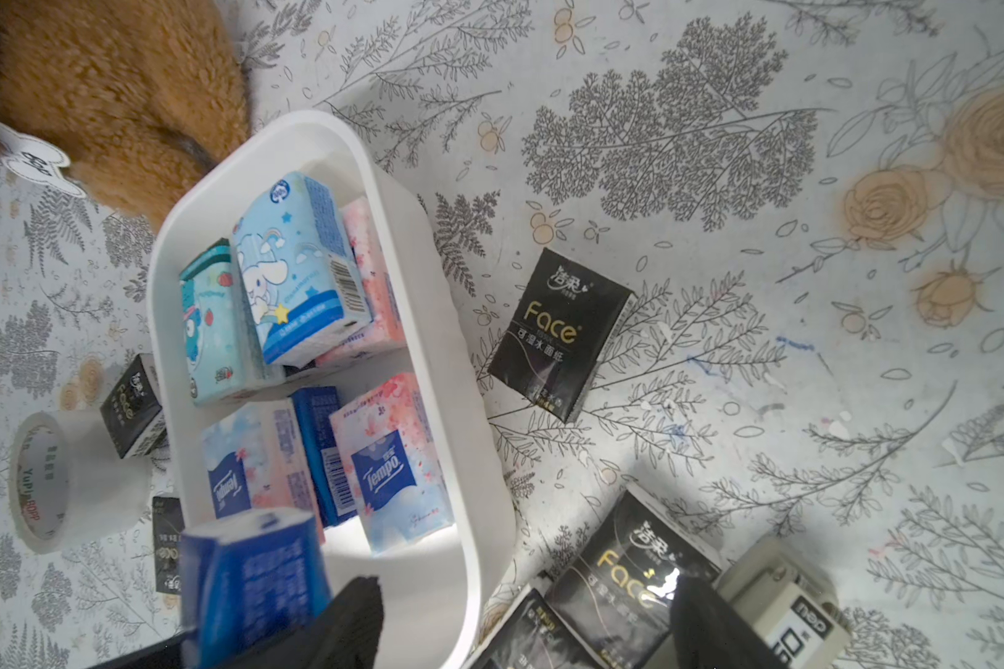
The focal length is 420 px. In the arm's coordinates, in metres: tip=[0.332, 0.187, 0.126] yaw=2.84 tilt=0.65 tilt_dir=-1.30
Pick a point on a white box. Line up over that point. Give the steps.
White box: pixel (439, 577)
Where the gripper would land: (608, 504)
Gap right in the image ≈ -0.095 m
Gap up in the image ≈ -0.051 m
Image right, in the arm's axes = (cos(yaw), sin(yaw)) = (cos(2.84), sin(2.84)) = (-0.955, 0.297)
Image up, in the arm's axes = (-sin(yaw), cos(yaw)) = (-0.297, -0.955)
Move = gap right · image right + gap up · image up = -0.095 · (-0.955, 0.297) + (-0.051) · (-0.297, -0.955) = (0.106, 0.020) m
Goal = tip + move = (0.332, 0.187) + (0.106, 0.020) = (0.438, 0.207) m
Length of the move = √(0.106² + 0.020²) = 0.108 m
Lined up before the move (within 0.02 m)? 0.108 ≥ 0.02, so no
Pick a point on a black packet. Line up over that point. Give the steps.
Black packet: pixel (571, 308)
Where the gripper would land: (608, 504)
Gap right in the image ≈ -0.015 m
Gap up in the image ≈ 0.079 m
Image right, in the arm's axes = (cos(yaw), sin(yaw)) = (cos(2.84), sin(2.84)) = (-0.955, 0.297)
Image up, in the arm's axes = (-sin(yaw), cos(yaw)) = (-0.297, -0.955)
Move = gap right · image right + gap up · image up = -0.015 · (-0.955, 0.297) + 0.079 · (-0.297, -0.955) = (-0.009, -0.080) m
Goal = tip + move = (0.332, 0.187) + (-0.009, -0.080) = (0.323, 0.107) m
Length of the move = √((-0.009)² + (-0.080)²) = 0.081 m
Lined up before the move (within 0.02 m)? 0.081 ≥ 0.02, so no
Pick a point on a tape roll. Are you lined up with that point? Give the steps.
Tape roll: pixel (77, 490)
Where the gripper would land: (608, 504)
Gap right in the image ≈ -0.378 m
Gap up in the image ≈ -0.026 m (as if seen from straight overhead; perspective puts the point's pixel above the landing spot)
Image right, in the arm's axes = (cos(yaw), sin(yaw)) = (cos(2.84), sin(2.84)) = (-0.955, 0.297)
Image up, in the arm's axes = (-sin(yaw), cos(yaw)) = (-0.297, -0.955)
Move = gap right · image right + gap up · image up = -0.378 · (-0.955, 0.297) + (-0.026) · (-0.297, -0.955) = (0.369, -0.087) m
Goal = tip + move = (0.332, 0.187) + (0.369, -0.087) = (0.701, 0.100) m
Length of the move = √(0.369² + (-0.087)²) = 0.379 m
Lined up (within 0.02 m)? 0.379 ≥ 0.02, so no
